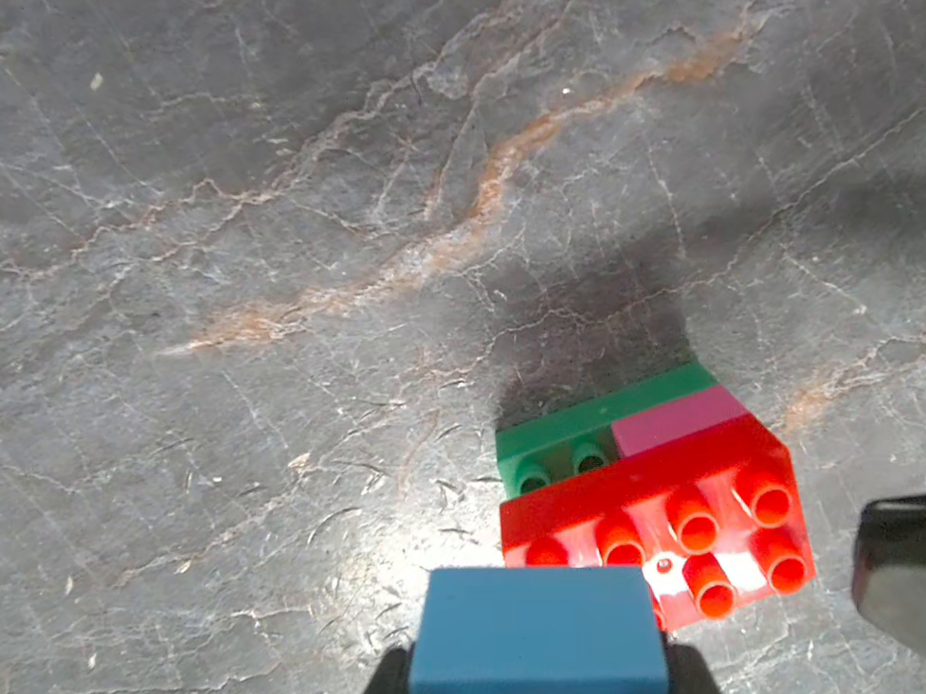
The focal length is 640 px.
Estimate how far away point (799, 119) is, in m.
0.172
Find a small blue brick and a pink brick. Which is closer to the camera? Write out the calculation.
Small blue brick: at (538, 668), depth ≈ 8.3 cm
Pink brick: at (697, 412), depth ≈ 16.4 cm
Comparison: 8.3 < 16.4
Closer: small blue brick
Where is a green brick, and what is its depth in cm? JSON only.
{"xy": [545, 448], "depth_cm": 17.3}
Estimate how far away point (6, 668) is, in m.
0.190
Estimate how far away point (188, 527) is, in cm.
18.4
